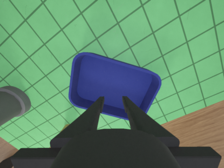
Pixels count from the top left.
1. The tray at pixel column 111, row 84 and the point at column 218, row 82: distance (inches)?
It's about 10.2 in.
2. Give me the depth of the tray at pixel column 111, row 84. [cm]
Depth: 21.1 cm.
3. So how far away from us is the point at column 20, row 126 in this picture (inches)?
The depth is 10.9 in.
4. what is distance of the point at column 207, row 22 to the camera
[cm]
About 16.4 cm.
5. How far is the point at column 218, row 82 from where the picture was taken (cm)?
I'd estimate 20.3 cm.
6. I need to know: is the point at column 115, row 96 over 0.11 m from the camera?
yes
